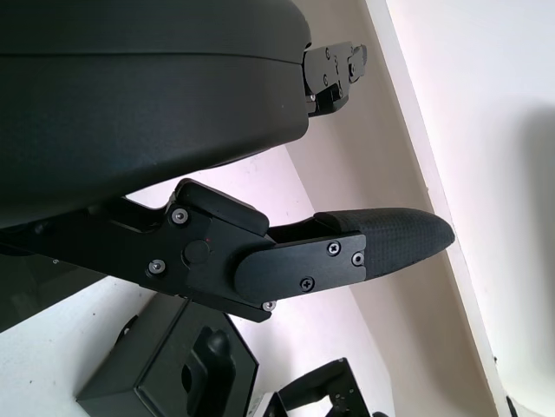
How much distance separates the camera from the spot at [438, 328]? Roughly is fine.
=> Estimated at 25 in.
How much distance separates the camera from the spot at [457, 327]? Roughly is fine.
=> Estimated at 23 in.
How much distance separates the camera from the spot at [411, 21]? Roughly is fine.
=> Estimated at 18 in.
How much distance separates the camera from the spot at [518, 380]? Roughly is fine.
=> Estimated at 25 in.
